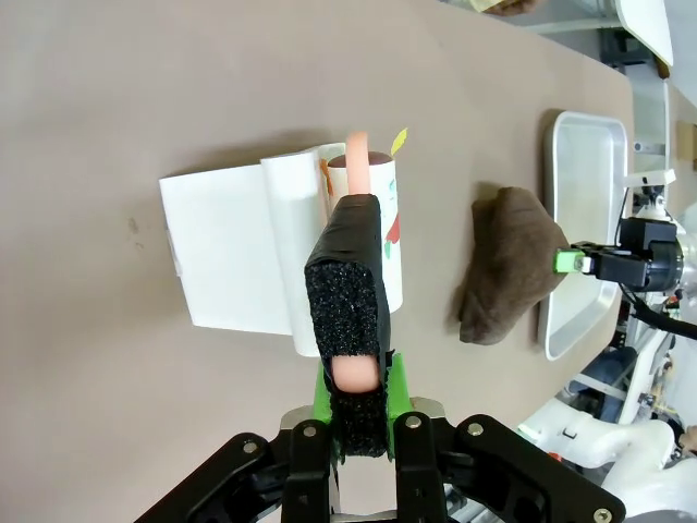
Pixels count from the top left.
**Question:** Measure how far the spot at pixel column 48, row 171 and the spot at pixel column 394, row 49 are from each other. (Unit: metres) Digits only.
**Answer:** 0.282

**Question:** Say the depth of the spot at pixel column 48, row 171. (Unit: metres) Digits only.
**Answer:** 0.181

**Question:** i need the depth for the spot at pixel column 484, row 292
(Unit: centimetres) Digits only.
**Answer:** 39.1

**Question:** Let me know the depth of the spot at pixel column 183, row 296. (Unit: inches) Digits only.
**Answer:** 9.9

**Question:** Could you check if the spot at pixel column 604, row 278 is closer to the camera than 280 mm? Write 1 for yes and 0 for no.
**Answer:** 0

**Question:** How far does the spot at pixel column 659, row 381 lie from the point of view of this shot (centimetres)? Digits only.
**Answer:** 219.9

